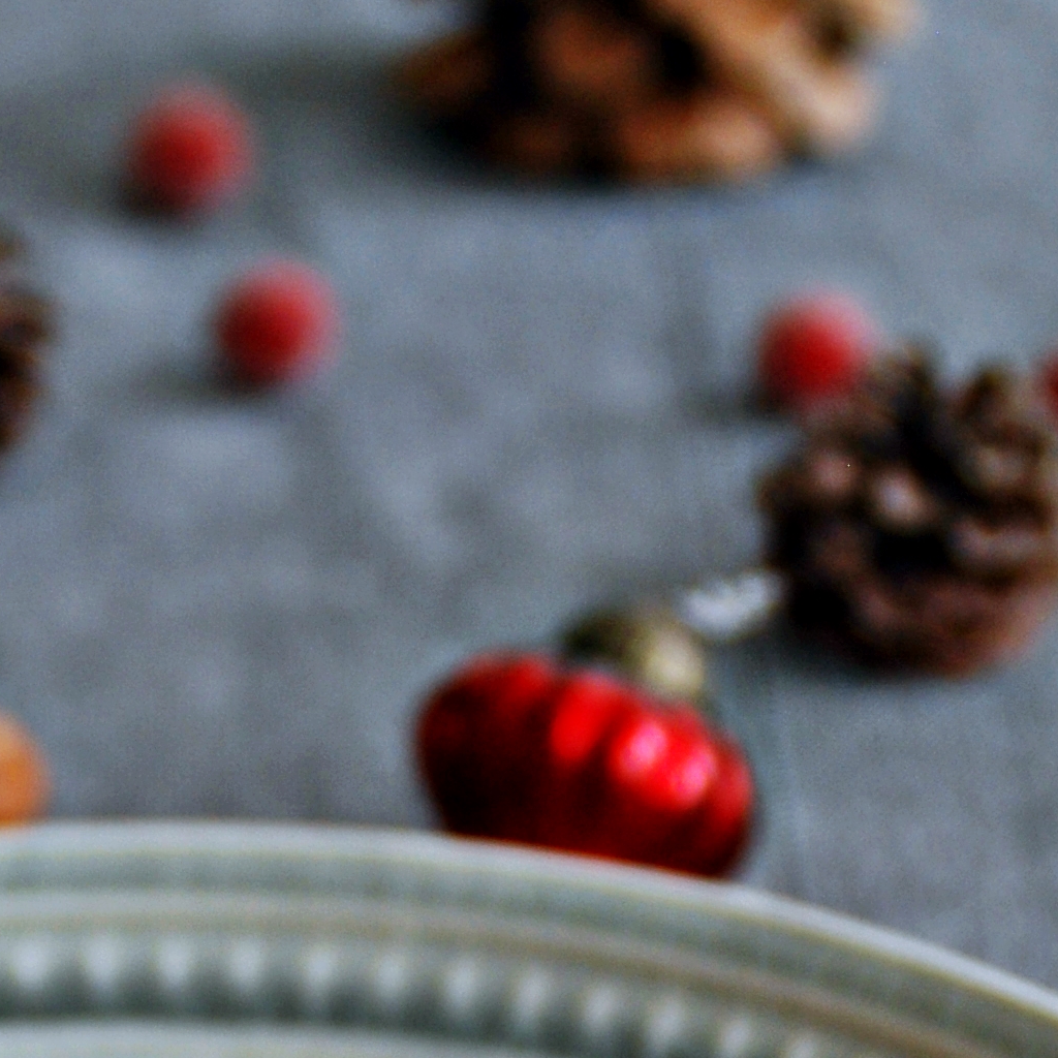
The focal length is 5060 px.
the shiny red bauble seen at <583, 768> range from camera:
0.534 meters.
